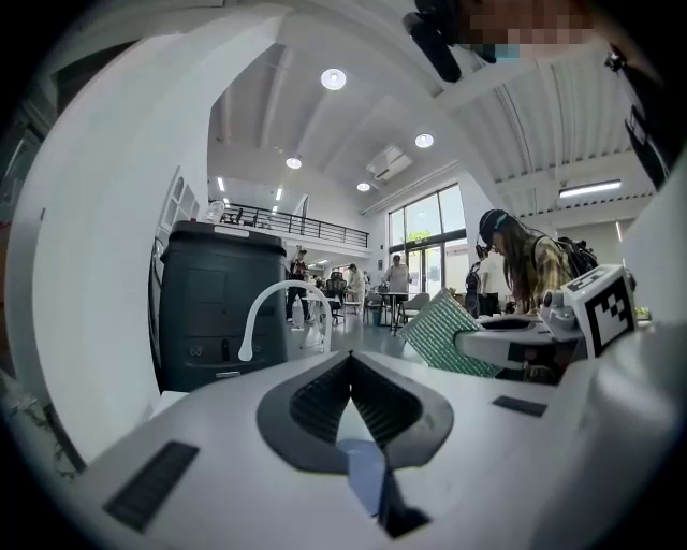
Camera-to-point (404,142) range? Answer: 3.9 m
Which one is less deep in the scene, point (309,129) or point (363,223)? Answer: Point (309,129)
Of point (440,263) and point (274,357), which one is farther from the camera? Answer: Point (440,263)
How far off is point (243,177) from whoever took this picture? Answer: 4.3 m
the camera and point (291,178) less than 3.2 m apart? Answer: No
